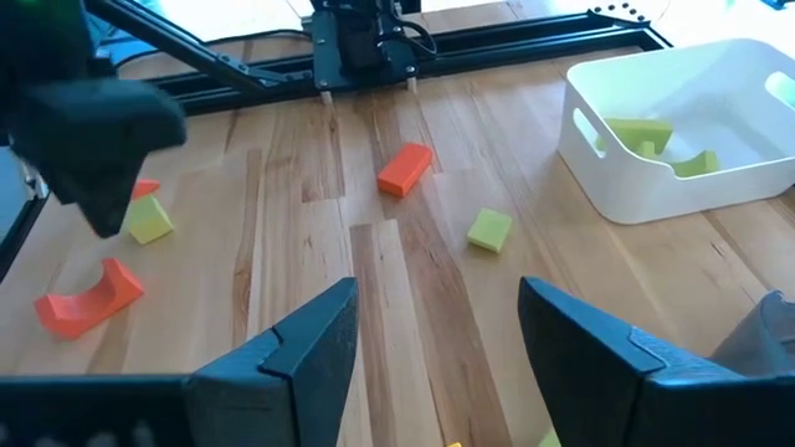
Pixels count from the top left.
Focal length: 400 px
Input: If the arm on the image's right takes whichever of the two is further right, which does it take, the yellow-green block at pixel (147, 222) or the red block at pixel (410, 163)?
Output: the red block
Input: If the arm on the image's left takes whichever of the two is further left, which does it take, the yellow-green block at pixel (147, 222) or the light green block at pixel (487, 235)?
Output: the yellow-green block
